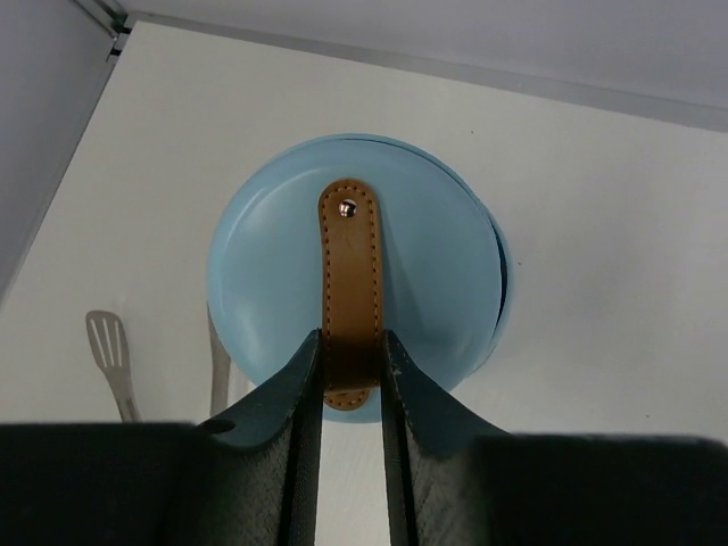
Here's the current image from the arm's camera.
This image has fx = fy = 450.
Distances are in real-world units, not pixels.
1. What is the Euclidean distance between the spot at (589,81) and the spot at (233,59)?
The distance is about 340 mm.
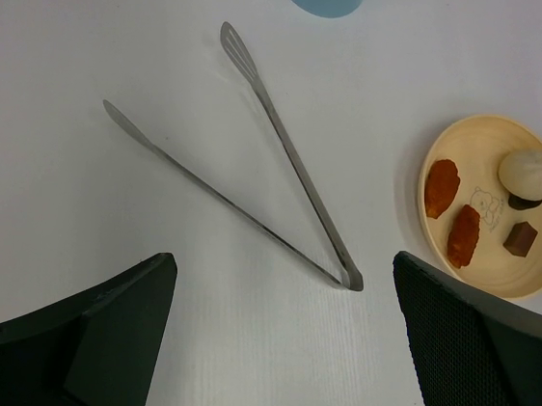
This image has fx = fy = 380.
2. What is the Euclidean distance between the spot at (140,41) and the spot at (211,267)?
The distance is about 217 mm.
